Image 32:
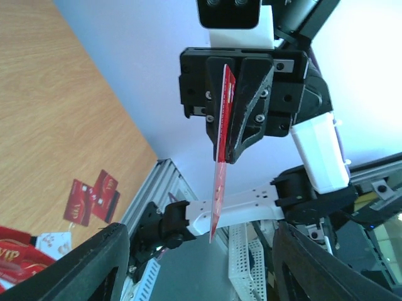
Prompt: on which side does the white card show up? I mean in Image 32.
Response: left

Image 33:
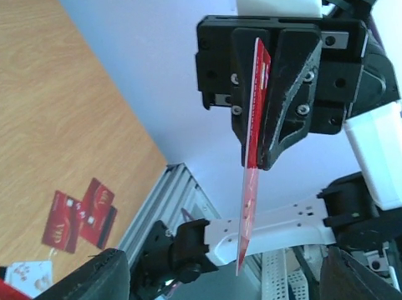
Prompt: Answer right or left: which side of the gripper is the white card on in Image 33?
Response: left

